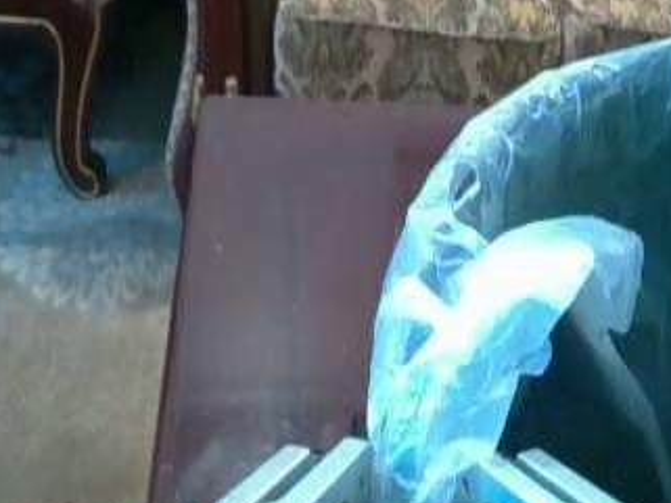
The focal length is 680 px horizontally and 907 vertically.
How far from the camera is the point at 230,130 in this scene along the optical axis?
31.59 inches

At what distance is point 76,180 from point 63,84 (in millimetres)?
156

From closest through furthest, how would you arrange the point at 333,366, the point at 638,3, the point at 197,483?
the point at 197,483, the point at 333,366, the point at 638,3

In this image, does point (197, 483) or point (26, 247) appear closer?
point (197, 483)

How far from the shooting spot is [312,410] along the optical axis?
53.6cm

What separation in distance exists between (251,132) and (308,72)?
434mm

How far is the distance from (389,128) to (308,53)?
1.359 ft

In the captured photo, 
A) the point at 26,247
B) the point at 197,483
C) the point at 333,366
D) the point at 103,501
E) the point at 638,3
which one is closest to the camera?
the point at 197,483

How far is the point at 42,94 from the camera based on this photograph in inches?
57.87

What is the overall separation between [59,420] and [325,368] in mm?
745

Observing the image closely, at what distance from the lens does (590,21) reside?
120.6 centimetres

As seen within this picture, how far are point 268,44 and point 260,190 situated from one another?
55.3 cm

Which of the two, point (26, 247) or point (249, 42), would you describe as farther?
point (26, 247)

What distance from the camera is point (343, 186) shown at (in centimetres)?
74.0

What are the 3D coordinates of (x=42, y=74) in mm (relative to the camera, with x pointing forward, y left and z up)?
(1427, 608, 279)

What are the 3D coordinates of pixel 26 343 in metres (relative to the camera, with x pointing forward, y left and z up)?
(1.247, 0.552, -0.121)

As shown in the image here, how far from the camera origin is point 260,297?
62.0 cm

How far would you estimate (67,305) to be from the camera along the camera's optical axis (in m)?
1.30

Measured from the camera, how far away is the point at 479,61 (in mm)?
1209

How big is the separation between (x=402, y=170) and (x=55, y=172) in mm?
1011

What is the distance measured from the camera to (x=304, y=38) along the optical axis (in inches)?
46.60

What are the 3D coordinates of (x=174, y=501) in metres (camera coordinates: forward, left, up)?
(0.486, 0.112, -0.130)
